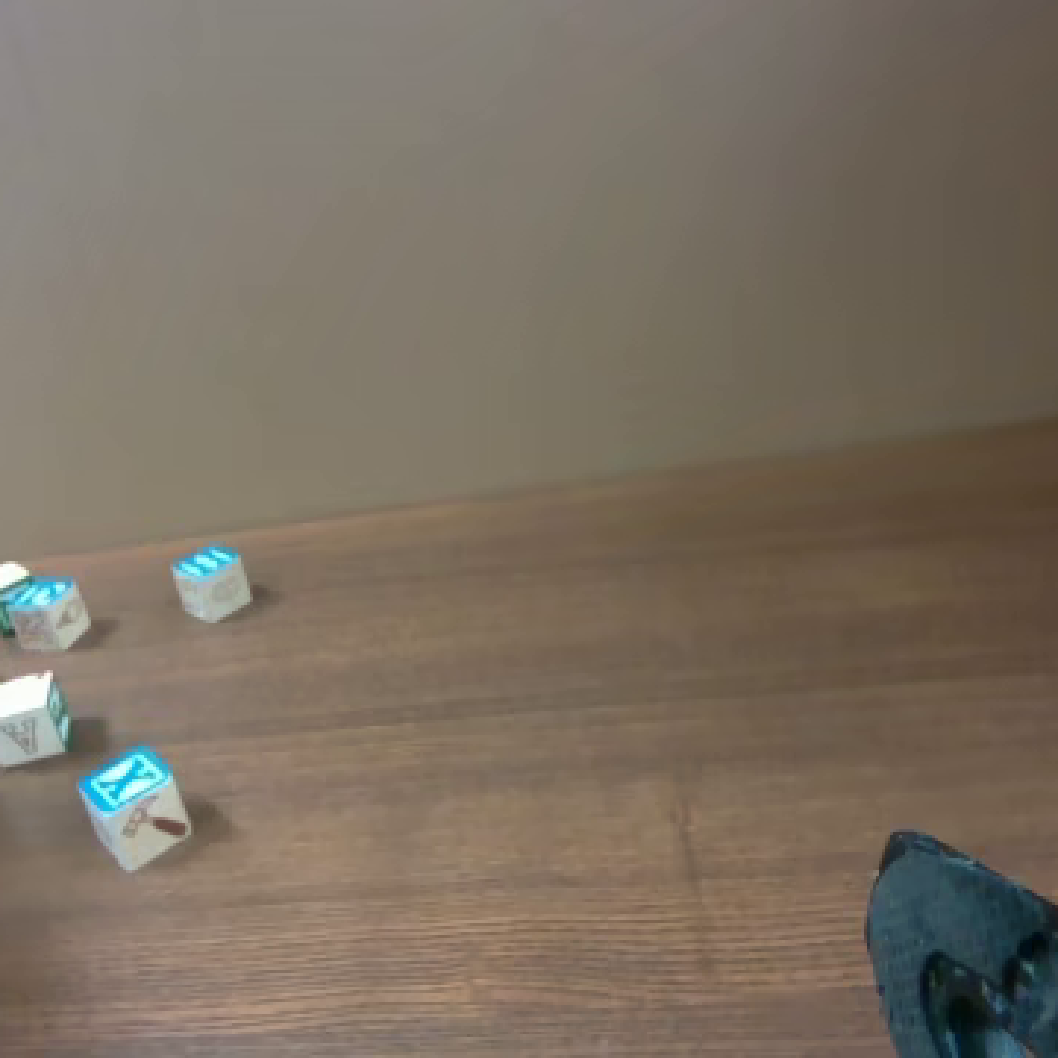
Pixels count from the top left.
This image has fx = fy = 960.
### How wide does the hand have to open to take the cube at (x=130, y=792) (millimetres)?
The cube at (x=130, y=792): about 31 mm.

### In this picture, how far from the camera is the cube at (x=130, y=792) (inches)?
Looks like 14.2 in.

